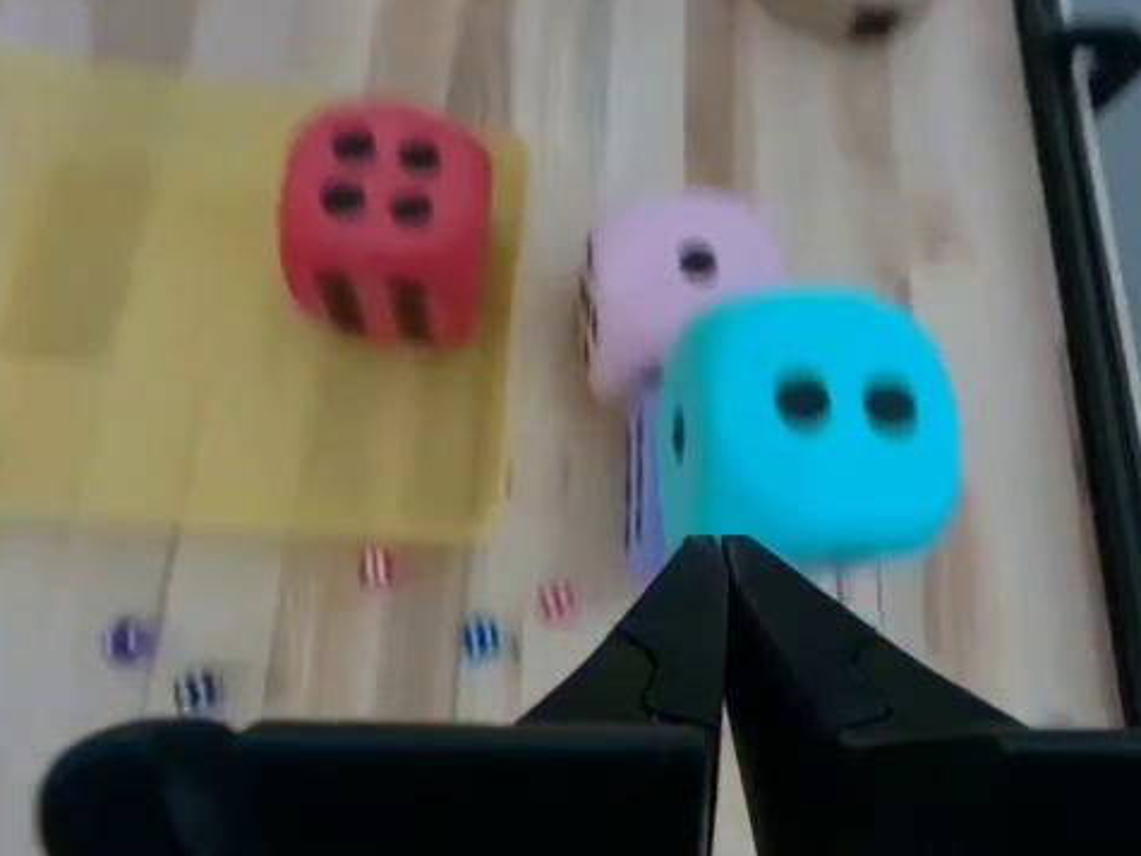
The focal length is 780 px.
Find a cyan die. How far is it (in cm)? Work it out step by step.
Pixel: (806, 439)
Edge pixels: (809, 288), (809, 559)
Size in the image = 559 - 288 = 271 px
True size ≈ 8.0 cm
Depth = focal length · true size / size in the image = 780 · 8.0 / 271 = 23.0 cm
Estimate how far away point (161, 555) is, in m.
0.327
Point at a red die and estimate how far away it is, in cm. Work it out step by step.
Pixel: (387, 181)
Edge pixels: (373, 339), (394, 107)
Size in the image = √((394 - 373)² + (339 - 107)²) = 233 px
True size ≈ 9.9 cm
Depth = focal length · true size / size in the image = 780 · 9.9 / 233 = 33.1 cm
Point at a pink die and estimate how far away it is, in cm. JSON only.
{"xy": [684, 252], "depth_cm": 32.4}
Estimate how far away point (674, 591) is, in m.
0.085
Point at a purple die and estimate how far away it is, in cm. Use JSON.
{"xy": [130, 631], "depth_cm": 31.5}
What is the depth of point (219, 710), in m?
0.314
